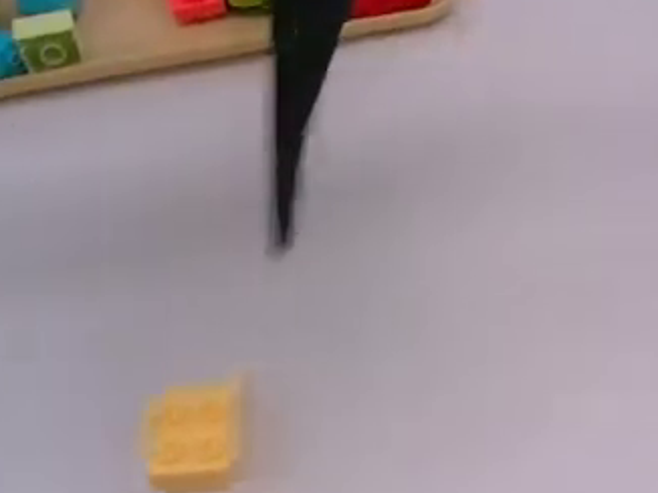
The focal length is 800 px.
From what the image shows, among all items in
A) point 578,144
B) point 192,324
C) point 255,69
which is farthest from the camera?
point 255,69

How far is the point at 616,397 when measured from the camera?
32.7 centimetres

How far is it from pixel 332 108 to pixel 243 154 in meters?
0.061

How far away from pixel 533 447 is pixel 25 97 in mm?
348

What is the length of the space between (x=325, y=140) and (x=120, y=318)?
0.491 feet

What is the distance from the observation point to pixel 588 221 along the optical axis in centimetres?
39.6

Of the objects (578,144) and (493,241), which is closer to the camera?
(493,241)

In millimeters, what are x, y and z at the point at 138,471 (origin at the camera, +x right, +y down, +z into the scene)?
(-76, 90, 321)

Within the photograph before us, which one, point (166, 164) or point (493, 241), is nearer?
point (493, 241)

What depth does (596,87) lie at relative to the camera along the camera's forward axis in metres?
0.467

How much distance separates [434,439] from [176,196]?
0.622 ft

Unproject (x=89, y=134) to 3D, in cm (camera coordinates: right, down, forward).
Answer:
(-13.0, -6.1, 45.9)

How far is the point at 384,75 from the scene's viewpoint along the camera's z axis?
48.3cm

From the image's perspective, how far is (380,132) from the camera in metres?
0.449

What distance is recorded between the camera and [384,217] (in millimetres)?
406

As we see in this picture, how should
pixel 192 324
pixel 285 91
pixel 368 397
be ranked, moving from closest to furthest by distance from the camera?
pixel 285 91, pixel 368 397, pixel 192 324

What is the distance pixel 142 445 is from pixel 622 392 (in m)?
0.204

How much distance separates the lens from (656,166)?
1.377ft

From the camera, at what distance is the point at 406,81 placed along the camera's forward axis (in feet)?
1.566

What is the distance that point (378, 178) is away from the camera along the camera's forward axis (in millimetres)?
424

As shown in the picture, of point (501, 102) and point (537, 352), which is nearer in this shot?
point (537, 352)

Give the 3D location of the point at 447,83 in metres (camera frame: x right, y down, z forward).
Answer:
(0.071, -0.096, 0.476)

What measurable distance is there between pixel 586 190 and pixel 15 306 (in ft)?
0.941
